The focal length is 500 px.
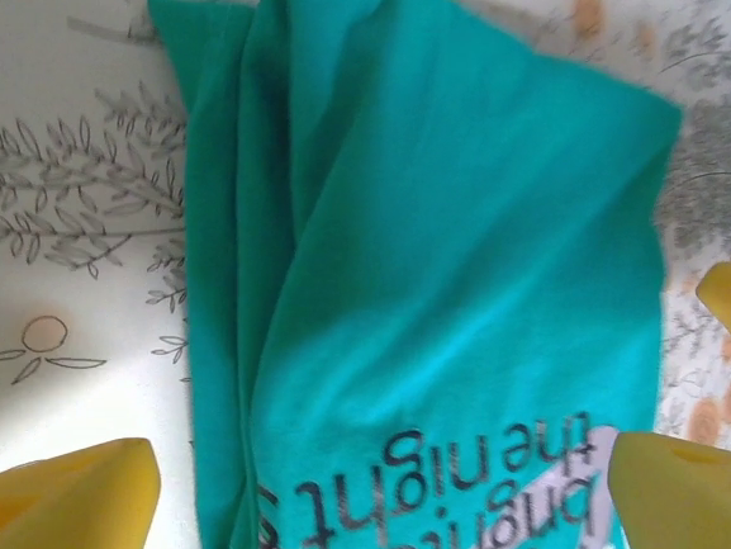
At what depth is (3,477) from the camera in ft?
0.25

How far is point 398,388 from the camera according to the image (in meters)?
0.12

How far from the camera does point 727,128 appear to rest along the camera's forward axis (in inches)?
11.02

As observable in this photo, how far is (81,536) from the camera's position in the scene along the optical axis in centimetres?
7.3

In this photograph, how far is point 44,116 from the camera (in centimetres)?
10.9

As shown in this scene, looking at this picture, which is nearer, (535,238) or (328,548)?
(328,548)

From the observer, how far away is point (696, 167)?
26.3cm

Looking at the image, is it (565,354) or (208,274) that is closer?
(208,274)

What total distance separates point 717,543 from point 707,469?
0.01 meters

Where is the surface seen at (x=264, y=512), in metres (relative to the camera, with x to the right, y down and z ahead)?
(-0.022, 0.051, 0.105)

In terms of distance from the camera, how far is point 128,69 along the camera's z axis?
117 mm

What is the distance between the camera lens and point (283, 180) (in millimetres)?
119

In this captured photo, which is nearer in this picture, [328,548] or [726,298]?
[328,548]

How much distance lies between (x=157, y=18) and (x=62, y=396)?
0.09 meters

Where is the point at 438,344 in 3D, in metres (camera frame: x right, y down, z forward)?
(0.019, 0.018, 0.125)

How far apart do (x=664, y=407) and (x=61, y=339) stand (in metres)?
0.28

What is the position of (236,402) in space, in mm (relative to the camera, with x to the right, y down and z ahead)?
(-33, 33, 127)

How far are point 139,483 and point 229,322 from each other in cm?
4.5

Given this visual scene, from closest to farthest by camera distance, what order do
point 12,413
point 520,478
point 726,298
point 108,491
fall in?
1. point 108,491
2. point 12,413
3. point 520,478
4. point 726,298

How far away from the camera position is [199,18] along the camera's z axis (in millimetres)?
119

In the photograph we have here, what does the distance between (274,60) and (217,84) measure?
0.01 metres

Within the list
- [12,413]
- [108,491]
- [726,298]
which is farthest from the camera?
[726,298]

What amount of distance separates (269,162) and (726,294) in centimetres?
17.6
